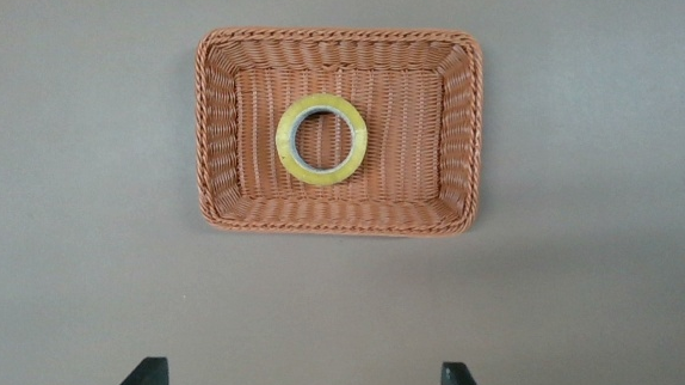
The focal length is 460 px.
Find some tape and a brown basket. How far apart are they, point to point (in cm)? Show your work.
Tape: at (303, 108), depth ≈ 57.4 cm
Brown basket: at (412, 81), depth ≈ 60.7 cm
Difference in the image plane ≈ 14.6 cm
Depth difference = 60.7 − 57.4 = 3.3 cm
Straight-line distance = √(difference in the image plane² + depth difference²) = √(14.6² + 3.3²) = 15.0 cm
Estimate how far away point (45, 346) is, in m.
0.673
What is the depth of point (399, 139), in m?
0.616
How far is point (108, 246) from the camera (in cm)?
65.3
